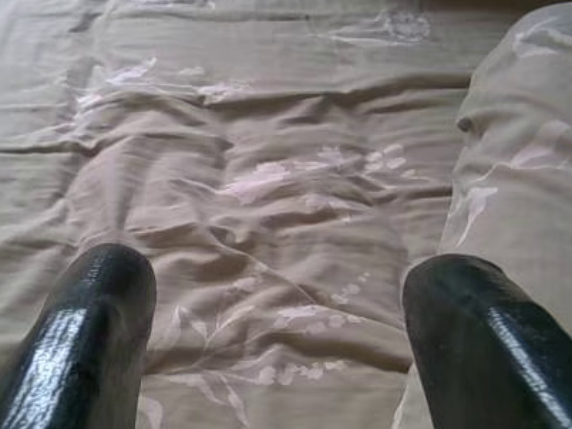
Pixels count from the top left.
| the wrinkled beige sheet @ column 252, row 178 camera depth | 54.8 centimetres. |
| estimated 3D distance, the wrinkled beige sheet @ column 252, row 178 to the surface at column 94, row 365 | 48.7 centimetres. |
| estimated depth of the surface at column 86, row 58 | 67.1 centimetres. |
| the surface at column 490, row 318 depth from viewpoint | 7.7 centimetres. |
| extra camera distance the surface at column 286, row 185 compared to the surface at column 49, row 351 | 48.1 centimetres. |
